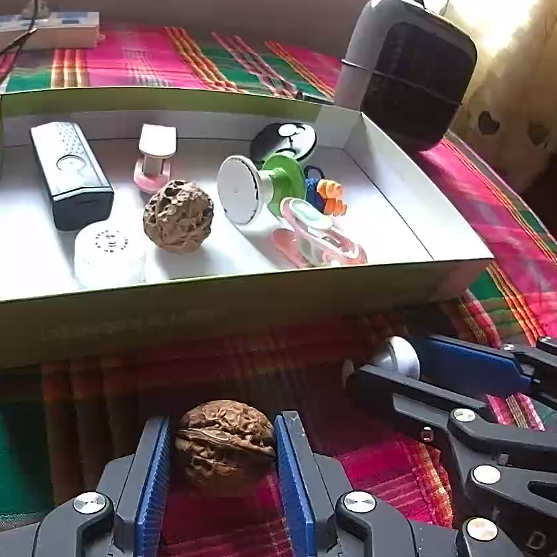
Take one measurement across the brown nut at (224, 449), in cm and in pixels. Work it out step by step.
Physical span ≈ 2.8 cm
Edges: (224, 399), (224, 495)
Apparent span = 495 − 399 = 96 px
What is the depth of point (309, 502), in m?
0.08
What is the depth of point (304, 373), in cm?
15.6
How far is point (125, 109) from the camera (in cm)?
20.6
